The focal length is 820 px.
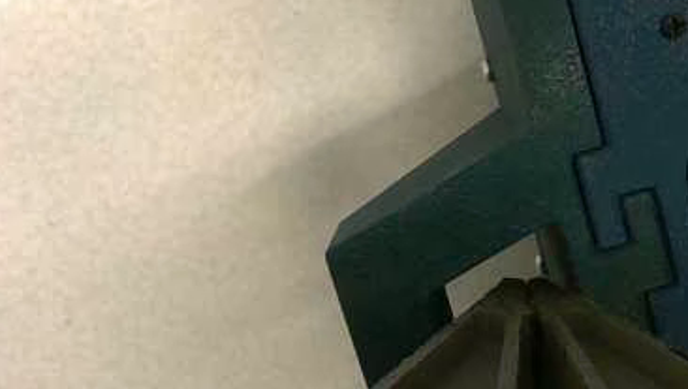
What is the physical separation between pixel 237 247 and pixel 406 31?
0.236 feet

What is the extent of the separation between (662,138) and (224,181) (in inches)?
4.90

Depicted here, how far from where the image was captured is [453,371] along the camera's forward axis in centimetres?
9.8

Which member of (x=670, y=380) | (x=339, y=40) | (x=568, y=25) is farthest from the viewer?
(x=339, y=40)

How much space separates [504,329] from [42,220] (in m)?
0.15

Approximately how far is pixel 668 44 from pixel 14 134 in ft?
0.55

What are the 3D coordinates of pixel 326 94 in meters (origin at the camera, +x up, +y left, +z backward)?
(0.025, 0.004, -0.210)

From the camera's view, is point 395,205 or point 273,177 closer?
point 395,205

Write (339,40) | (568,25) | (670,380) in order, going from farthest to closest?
(339,40) → (568,25) → (670,380)

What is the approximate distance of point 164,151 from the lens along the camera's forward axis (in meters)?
0.22

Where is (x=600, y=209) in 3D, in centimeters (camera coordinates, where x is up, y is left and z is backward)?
(-0.2, -4.1, -12.6)

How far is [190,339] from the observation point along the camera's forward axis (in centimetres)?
22.9

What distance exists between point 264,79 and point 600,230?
10.9 cm

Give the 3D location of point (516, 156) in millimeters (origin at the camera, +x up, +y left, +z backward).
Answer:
(6, -27, -126)

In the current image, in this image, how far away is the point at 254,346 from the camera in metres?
0.23

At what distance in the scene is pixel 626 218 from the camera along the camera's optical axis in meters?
0.13

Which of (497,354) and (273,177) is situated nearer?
(497,354)

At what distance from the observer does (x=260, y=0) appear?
0.21 meters

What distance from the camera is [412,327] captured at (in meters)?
0.13

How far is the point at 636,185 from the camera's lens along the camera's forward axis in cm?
12.5

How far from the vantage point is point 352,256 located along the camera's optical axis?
0.437 ft

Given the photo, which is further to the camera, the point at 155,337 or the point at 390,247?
the point at 155,337
